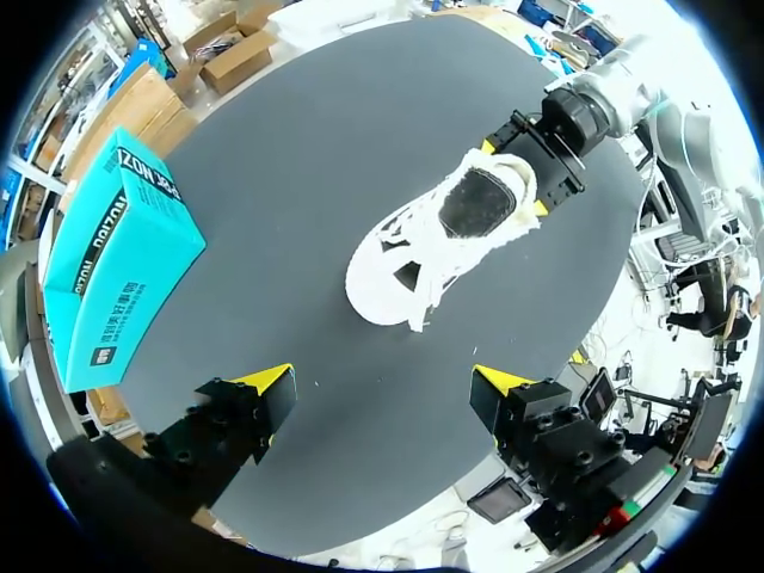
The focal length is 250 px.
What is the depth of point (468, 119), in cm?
30.9
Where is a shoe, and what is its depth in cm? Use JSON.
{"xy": [431, 241], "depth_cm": 19.8}
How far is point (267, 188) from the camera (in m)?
0.28
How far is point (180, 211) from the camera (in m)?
0.24
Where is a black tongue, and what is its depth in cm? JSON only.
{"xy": [481, 202], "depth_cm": 19.4}
